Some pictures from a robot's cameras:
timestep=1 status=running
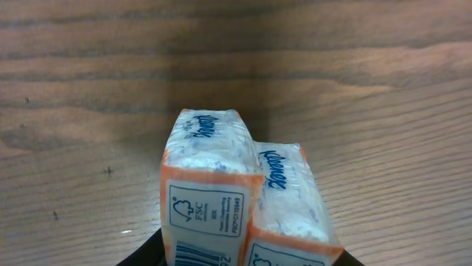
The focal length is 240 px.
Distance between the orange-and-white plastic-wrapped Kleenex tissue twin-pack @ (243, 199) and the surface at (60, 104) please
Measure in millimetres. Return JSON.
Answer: {"result_mm": 115}
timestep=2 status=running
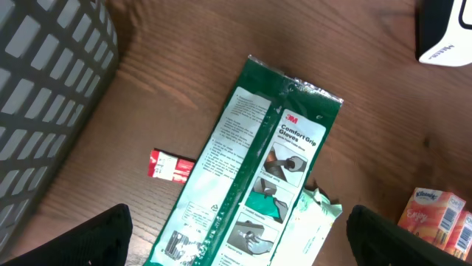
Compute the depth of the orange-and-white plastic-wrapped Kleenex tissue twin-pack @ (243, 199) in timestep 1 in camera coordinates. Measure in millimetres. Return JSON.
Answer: {"result_mm": 58}
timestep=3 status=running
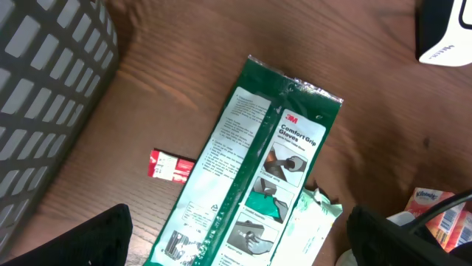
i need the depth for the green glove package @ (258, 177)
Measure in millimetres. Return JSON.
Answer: {"result_mm": 293}
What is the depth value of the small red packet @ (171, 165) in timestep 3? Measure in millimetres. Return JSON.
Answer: {"result_mm": 304}
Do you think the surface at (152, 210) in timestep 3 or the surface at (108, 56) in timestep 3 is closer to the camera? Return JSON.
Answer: {"result": "surface at (108, 56) in timestep 3"}
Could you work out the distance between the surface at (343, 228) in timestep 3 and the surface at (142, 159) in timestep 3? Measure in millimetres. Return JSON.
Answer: {"result_mm": 286}
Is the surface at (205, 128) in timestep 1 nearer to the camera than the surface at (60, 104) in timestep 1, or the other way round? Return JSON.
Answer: {"result": "surface at (205, 128) in timestep 1"}
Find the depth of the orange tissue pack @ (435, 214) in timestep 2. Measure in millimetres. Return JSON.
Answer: {"result_mm": 296}
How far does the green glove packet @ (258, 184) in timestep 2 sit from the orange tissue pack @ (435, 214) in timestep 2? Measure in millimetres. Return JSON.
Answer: {"result_mm": 227}
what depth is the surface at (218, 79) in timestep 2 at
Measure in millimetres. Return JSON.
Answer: {"result_mm": 330}
